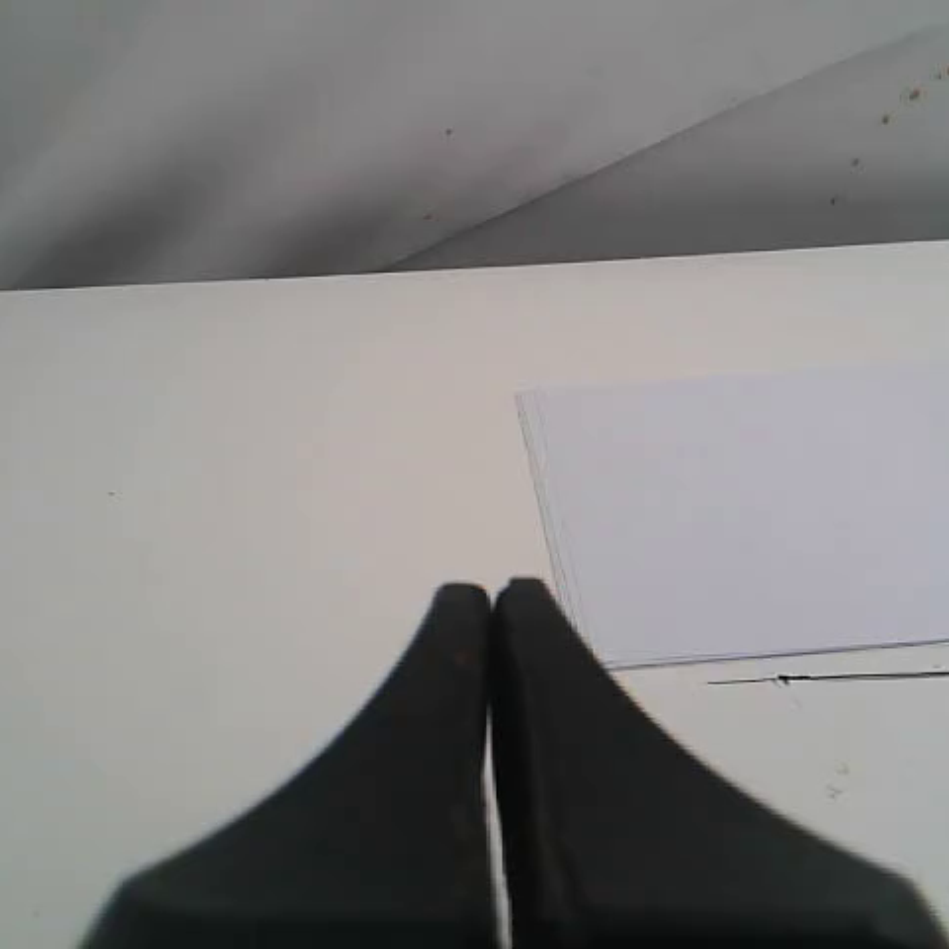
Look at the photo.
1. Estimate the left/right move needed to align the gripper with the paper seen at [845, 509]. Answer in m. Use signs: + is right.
+0.163
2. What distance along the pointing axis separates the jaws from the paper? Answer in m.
0.303
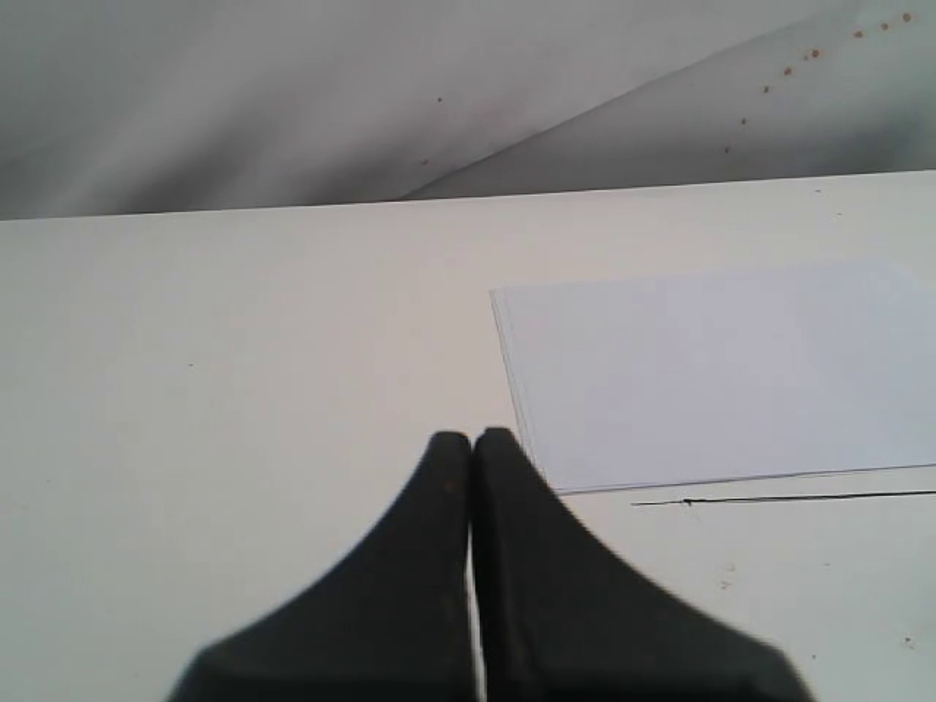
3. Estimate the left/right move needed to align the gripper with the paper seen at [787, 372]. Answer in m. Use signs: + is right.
+0.197
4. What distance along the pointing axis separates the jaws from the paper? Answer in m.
0.306
